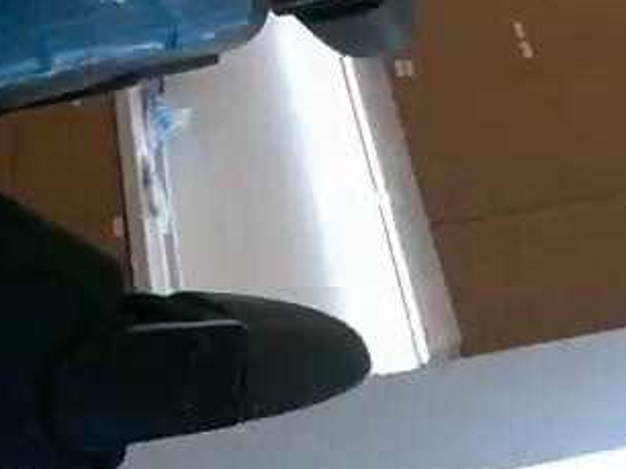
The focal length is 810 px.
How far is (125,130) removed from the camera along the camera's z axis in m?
1.98

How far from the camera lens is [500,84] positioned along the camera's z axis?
2.08 m

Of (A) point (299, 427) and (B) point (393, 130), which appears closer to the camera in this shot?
(A) point (299, 427)

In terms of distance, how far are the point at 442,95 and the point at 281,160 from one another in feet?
1.49

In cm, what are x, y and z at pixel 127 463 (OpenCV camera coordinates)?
(-21.9, 27.0, 93.9)

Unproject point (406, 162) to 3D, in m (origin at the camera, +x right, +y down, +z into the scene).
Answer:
(0.230, -0.179, 2.014)

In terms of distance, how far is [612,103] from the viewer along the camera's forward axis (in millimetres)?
2062

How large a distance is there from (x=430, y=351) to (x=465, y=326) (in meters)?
0.10

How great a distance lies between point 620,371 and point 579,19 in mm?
1405

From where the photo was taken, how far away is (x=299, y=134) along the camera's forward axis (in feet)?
7.18

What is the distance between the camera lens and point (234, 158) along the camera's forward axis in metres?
2.16

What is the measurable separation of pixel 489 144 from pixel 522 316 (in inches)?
17.56

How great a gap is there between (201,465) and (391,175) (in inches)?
47.93

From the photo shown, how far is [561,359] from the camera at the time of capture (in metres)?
1.03

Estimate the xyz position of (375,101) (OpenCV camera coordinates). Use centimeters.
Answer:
(16.1, -34.8, 210.6)

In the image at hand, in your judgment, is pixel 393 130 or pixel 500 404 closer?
pixel 500 404

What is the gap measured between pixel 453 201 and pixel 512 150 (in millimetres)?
210

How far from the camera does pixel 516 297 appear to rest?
183.9 cm

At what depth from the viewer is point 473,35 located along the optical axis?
2144 millimetres

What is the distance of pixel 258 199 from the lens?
2.11m
